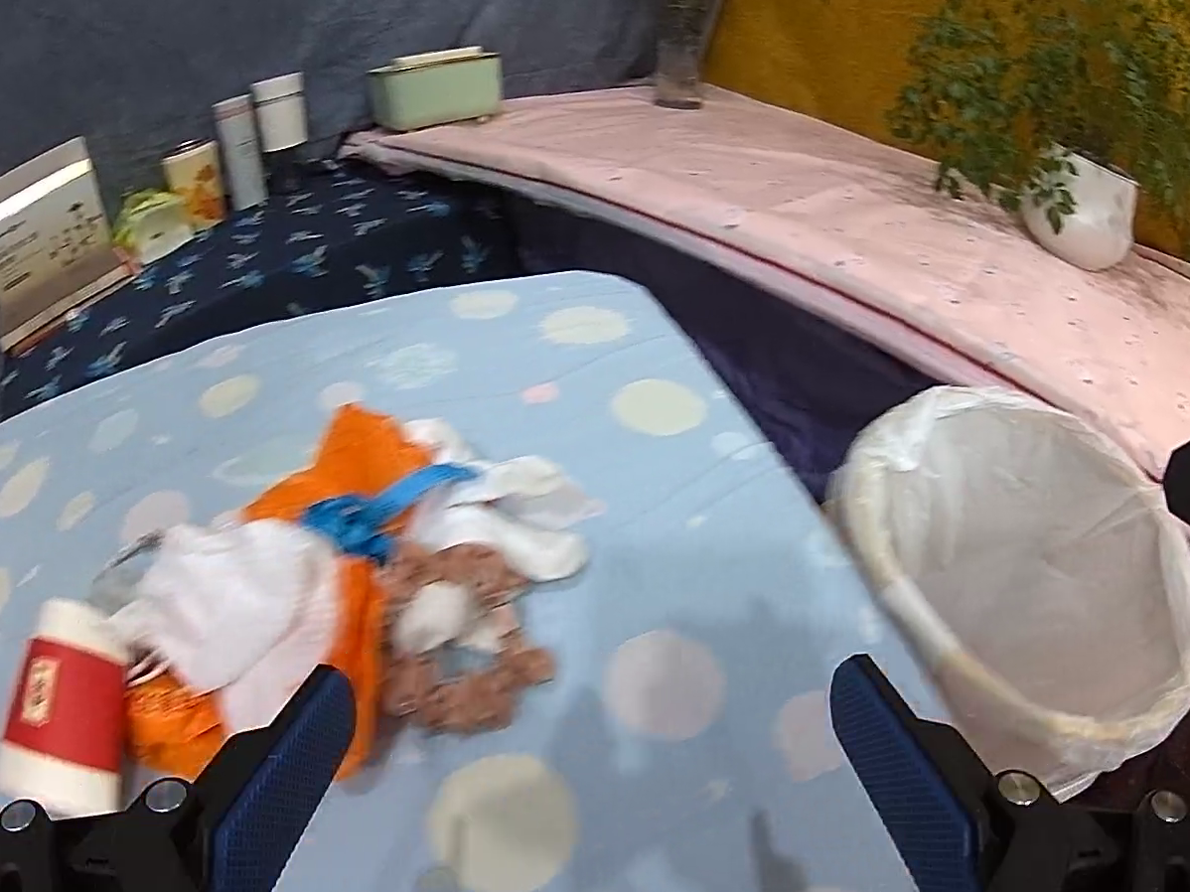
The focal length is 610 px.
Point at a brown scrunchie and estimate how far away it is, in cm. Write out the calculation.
Pixel: (473, 701)
Edge pixels: (464, 544), (469, 732)
Apparent size = sqrt((469 - 464)^2 + (732 - 544)^2) = 188 px
True size ≈ 6.9 cm
Depth = focal length * true size / apparent size = 610 * 6.9 / 188 = 22.4 cm
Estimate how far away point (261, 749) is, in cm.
7.8
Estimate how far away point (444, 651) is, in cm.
21.9
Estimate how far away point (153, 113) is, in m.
0.610
